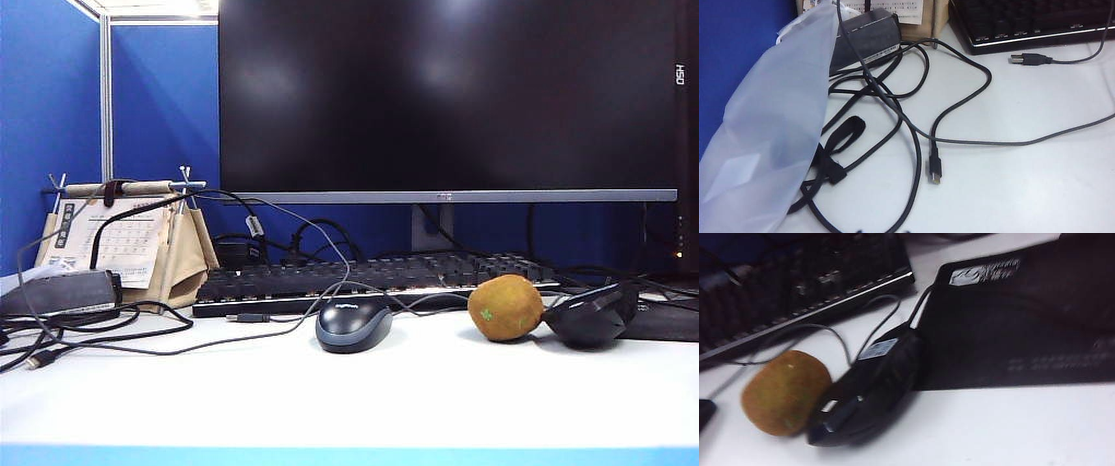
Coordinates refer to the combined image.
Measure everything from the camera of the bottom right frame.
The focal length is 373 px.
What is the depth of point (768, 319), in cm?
41.4
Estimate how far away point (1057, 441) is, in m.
0.238
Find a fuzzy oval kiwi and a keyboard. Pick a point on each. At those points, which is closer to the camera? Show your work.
Fuzzy oval kiwi: at (785, 391), depth ≈ 28.6 cm
Keyboard: at (768, 287), depth ≈ 45.1 cm
Comparison: 28.6 < 45.1
Answer: fuzzy oval kiwi
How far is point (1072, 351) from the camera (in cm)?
28.7
